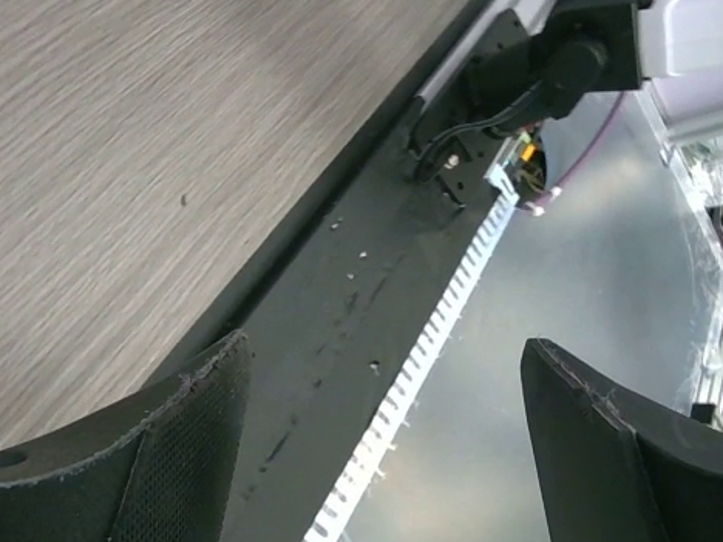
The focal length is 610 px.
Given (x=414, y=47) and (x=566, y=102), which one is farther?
(x=414, y=47)

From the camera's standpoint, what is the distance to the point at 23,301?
0.268m

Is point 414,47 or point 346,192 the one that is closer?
point 346,192

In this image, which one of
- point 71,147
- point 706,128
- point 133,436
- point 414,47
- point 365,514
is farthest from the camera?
point 706,128

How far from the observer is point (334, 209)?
1.255ft

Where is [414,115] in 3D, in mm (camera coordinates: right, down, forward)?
(39, -113, 439)

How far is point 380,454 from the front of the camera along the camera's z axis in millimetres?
381

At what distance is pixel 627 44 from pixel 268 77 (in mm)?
221

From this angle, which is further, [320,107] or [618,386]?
[320,107]

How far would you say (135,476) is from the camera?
0.279ft

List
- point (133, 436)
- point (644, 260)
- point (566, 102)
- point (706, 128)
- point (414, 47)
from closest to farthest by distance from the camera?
point (133, 436) < point (566, 102) < point (414, 47) < point (644, 260) < point (706, 128)

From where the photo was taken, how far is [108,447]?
8.3cm

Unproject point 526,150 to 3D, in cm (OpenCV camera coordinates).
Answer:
(14.7, -10.7, 53.2)

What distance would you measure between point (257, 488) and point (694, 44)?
1.170ft

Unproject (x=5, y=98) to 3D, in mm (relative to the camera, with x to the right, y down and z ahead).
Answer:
(-154, -75, 273)

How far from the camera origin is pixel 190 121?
32.7cm

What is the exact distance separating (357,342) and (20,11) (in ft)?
0.790

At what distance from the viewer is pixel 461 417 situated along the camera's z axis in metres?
0.433

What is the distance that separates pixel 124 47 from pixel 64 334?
5.66 inches

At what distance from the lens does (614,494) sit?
8.7 centimetres

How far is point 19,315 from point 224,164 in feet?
0.416

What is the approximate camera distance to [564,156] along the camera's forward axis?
57.4 centimetres

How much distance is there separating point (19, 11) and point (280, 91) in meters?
0.137
